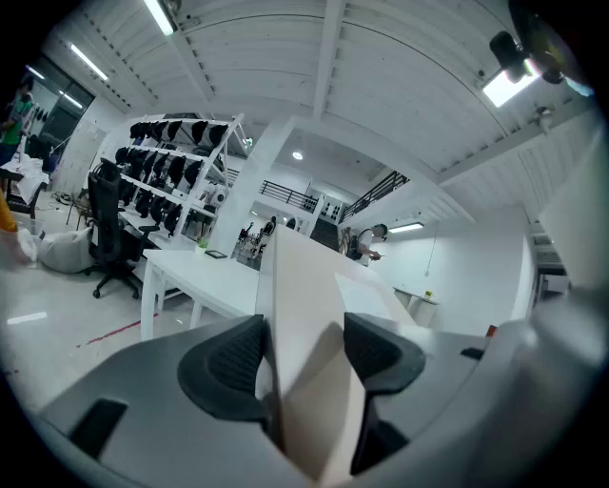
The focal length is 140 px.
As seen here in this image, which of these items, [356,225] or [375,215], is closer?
[375,215]

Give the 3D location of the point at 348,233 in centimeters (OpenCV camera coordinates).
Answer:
(175.3, -43.4, 543.8)

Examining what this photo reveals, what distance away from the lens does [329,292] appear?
0.118 metres

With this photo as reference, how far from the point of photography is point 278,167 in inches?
292.47

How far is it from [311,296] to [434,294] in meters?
3.359

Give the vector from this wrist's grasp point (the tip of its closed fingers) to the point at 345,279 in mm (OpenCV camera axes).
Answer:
(35, -18, 30)

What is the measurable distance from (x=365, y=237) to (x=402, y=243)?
2.562m

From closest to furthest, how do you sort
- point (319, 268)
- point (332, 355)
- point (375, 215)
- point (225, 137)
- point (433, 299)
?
point (332, 355) → point (319, 268) → point (225, 137) → point (433, 299) → point (375, 215)

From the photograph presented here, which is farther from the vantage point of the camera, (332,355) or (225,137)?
(225,137)

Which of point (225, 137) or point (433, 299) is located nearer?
point (225, 137)

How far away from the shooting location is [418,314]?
2.072 meters

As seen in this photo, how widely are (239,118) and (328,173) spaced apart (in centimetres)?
713.7

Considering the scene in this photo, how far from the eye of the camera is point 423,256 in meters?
2.877

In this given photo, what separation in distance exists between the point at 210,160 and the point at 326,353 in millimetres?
1485

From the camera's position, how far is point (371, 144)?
1.596 m

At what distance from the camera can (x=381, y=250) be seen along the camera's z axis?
186.22 inches

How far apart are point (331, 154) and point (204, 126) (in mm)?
6755

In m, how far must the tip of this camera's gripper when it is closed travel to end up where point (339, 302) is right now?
0.023

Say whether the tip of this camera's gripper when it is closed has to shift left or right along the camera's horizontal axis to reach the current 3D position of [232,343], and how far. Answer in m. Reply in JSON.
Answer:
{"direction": "left", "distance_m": 0.043}

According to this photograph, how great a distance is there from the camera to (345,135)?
164.0 cm

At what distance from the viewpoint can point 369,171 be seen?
6.621 metres

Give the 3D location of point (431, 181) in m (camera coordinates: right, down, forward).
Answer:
(1.901, -0.932, 1.621)

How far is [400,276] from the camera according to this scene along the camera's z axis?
11.160 ft

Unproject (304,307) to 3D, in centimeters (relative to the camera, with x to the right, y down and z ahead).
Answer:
(0.1, 4.5, 9.8)

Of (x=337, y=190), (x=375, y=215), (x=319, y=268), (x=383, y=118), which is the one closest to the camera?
(x=319, y=268)

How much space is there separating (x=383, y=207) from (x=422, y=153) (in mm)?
1990

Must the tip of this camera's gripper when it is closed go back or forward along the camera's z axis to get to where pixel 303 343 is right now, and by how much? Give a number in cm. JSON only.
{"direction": "back", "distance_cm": 3.2}
